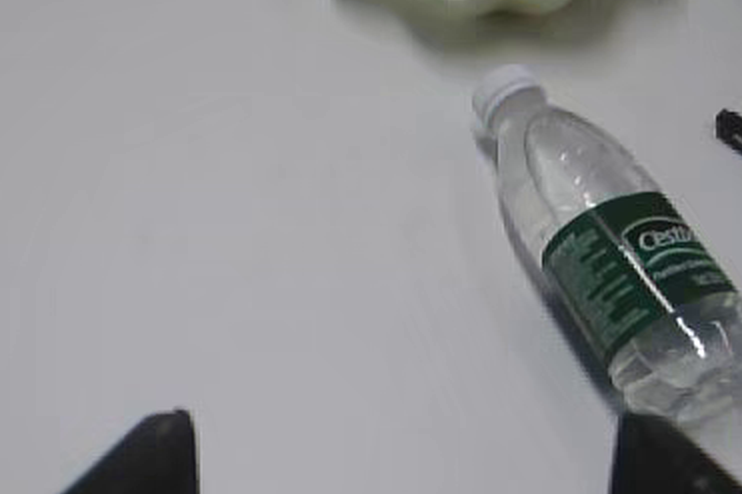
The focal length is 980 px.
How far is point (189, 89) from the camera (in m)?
0.488
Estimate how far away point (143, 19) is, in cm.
51.8
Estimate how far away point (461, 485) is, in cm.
36.6
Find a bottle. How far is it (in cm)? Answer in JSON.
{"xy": [681, 341], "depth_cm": 35.4}
